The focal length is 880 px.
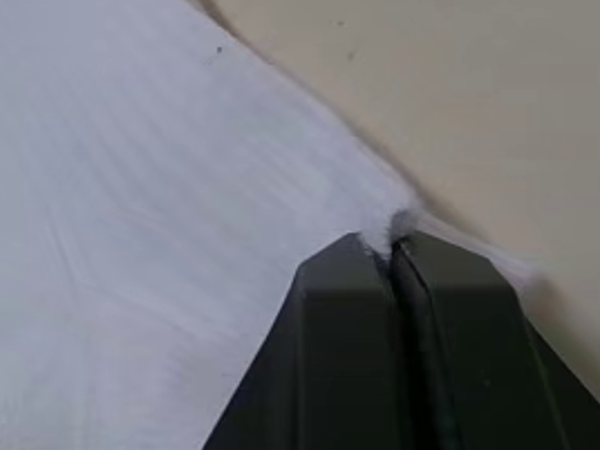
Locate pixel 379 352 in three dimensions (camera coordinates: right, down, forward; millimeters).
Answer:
(6, 10, 69)

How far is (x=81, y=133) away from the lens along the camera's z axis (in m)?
0.127

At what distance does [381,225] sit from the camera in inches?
3.90

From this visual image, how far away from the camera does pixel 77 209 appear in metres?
0.124

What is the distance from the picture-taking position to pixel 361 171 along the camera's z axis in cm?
10.5

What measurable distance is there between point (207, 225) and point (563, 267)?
0.044 meters

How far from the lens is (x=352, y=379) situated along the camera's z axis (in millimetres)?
67

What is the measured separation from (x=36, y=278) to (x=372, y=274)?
63 mm

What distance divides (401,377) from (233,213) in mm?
47

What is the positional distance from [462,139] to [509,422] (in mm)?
52

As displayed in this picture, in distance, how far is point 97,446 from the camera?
0.109m

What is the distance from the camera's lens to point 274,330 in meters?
0.076

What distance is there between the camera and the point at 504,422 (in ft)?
0.211

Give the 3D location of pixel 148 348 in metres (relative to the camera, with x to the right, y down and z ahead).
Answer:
(-0.019, 0.015, 0.111)

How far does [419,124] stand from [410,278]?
0.125ft

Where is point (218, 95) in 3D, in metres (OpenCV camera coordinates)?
(-0.011, -0.017, 0.117)

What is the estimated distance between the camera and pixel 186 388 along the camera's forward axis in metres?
0.106
